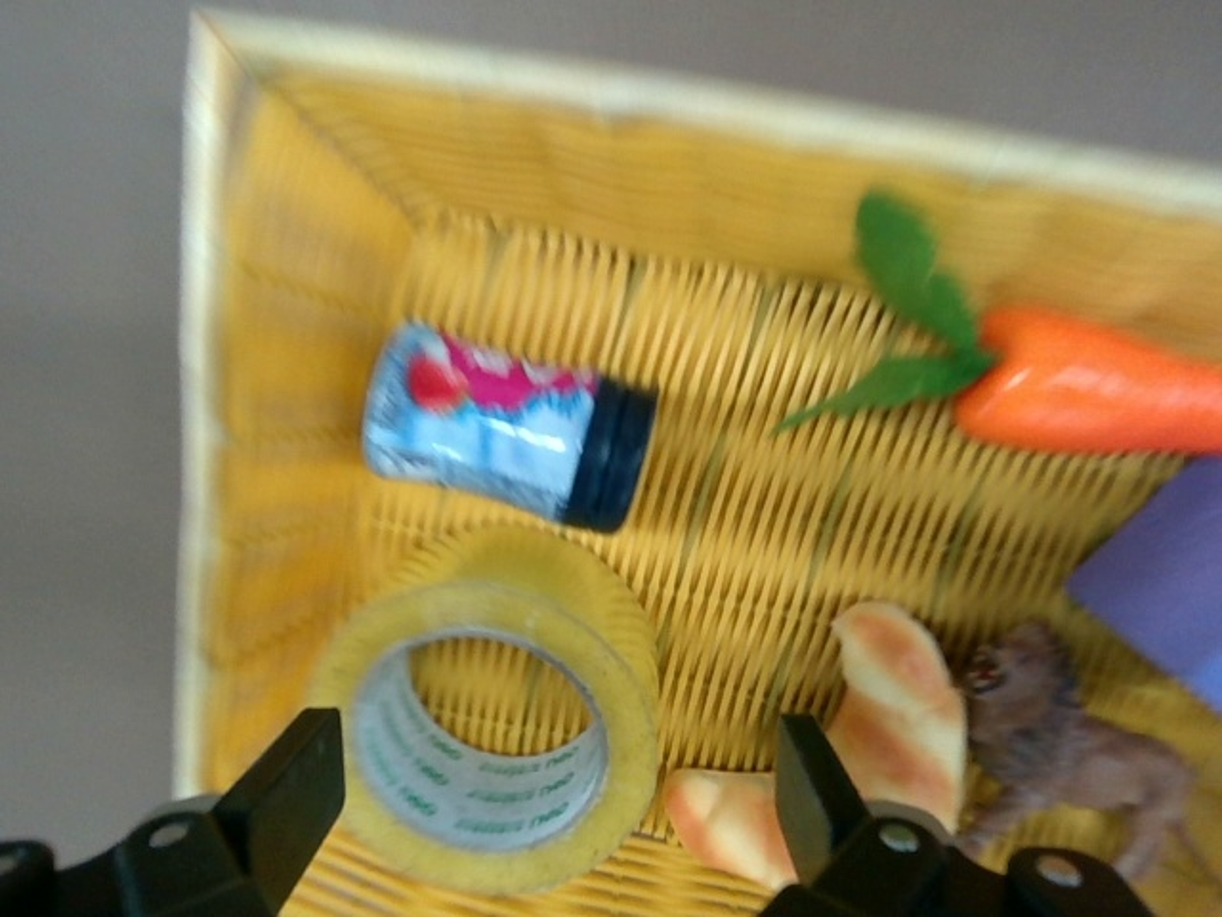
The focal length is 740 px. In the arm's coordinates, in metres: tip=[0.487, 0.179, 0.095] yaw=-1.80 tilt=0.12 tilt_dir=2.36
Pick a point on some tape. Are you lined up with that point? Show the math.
Tape: pixel (617, 671)
Going straight down, the gripper lands at: (590, 619)
Offset right in the image ≈ 0.009 m
Offset up in the image ≈ -0.014 m
Image right, in the arm's axes = (cos(yaw), sin(yaw)) = (cos(-1.80), sin(-1.80)) = (-0.227, -0.974)
Image up, in the arm's axes = (-sin(yaw), cos(yaw)) = (0.974, -0.227)
Move = offset right × image right + offset up × image up = 0.009 × (-0.227, -0.974) + (-0.014) × (0.974, -0.227) = (-0.016, -0.006) m
Target = tip + move = (0.487, 0.179) + (-0.016, -0.006) = (0.471, 0.173) m
Distance to move = √((-0.016)² + (-0.006)²) = 0.017 m
Lined up (within 0.02 m)? 0.017 < 0.02, so yes
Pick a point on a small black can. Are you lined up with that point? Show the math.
Small black can: pixel (505, 425)
Going straight down, the gripper lands at: (590, 619)
Offset right in the image ≈ -0.022 m
Offset up in the image ≈ 0.059 m
Image right, in the arm's axes = (cos(yaw), sin(yaw)) = (cos(-1.80), sin(-1.80)) = (-0.227, -0.974)
Image up, in the arm's axes = (-sin(yaw), cos(yaw)) = (0.974, -0.227)
Move = offset right × image right + offset up × image up = -0.022 × (-0.227, -0.974) + 0.059 × (0.974, -0.227) = (0.062, 0.008) m
Target = tip + move = (0.487, 0.179) + (0.062, 0.008) = (0.549, 0.187) m
Distance to move = √(0.062² + 0.008²) = 0.063 m
Lined up (within 0.02 m)? 0.063 ≥ 0.02, so no
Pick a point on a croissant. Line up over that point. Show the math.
Croissant: pixel (898, 707)
Going straight down, the gripper lands at: (590, 619)
Offset right in the image ≈ 0.098 m
Offset up in the image ≈ -0.037 m
Image right, in the arm's axes = (cos(yaw), sin(yaw)) = (cos(-1.80), sin(-1.80)) = (-0.227, -0.974)
Image up, in the arm's axes = (-sin(yaw), cos(yaw)) = (0.974, -0.227)
Move = offset right × image right + offset up × image up = 0.098 × (-0.227, -0.974) + (-0.037) × (0.974, -0.227) = (-0.058, -0.087) m
Target = tip + move = (0.487, 0.179) + (-0.058, -0.087) = (0.429, 0.092) m
Distance to move = √((-0.058)² + (-0.087)²) = 0.105 m
Already lined up (within 0.02 m)? 0.105 ≥ 0.02, so no
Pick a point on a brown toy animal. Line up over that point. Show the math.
Brown toy animal: pixel (1070, 749)
Going straight down, the gripper lands at: (590, 619)
Offset right in the image ≈ 0.154 m
Offset up in the image ≈ -0.050 m
Image right, in the arm's axes = (cos(yaw), sin(yaw)) = (cos(-1.80), sin(-1.80)) = (-0.227, -0.974)
Image up, in the arm's axes = (-sin(yaw), cos(yaw)) = (0.974, -0.227)
Move = offset right × image right + offset up × image up = 0.154 × (-0.227, -0.974) + (-0.050) × (0.974, -0.227) = (-0.084, -0.139) m
Target = tip + move = (0.487, 0.179) + (-0.084, -0.139) = (0.403, 0.040) m
Distance to move = √((-0.084)² + (-0.139)²) = 0.162 m
Already lined up (within 0.02 m)? 0.162 ≥ 0.02, so no
